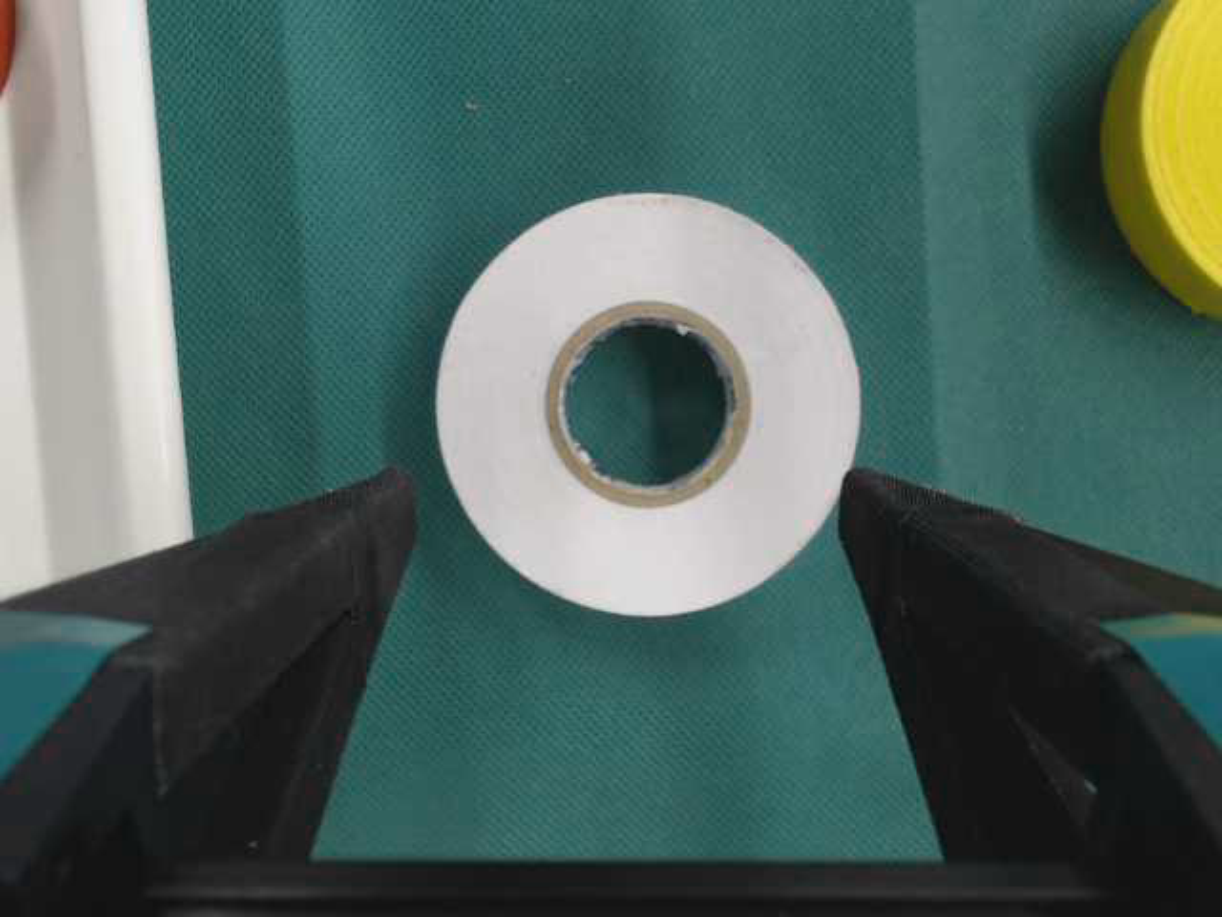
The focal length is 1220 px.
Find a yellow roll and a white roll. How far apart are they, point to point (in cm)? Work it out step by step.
Yellow roll: at (1165, 96), depth ≈ 21.4 cm
White roll: at (680, 545), depth ≈ 21.7 cm
Gap in the image plane ≈ 11.7 cm
Depth gap = 21.7 - 21.4 = 0.3 cm
Total distance = √(gap in the image plane² + depth gap²) = √(11.7² + 0.3²) = 11.7 cm
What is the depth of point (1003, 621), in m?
0.110
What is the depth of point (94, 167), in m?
0.189
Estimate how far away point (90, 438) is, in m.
0.230
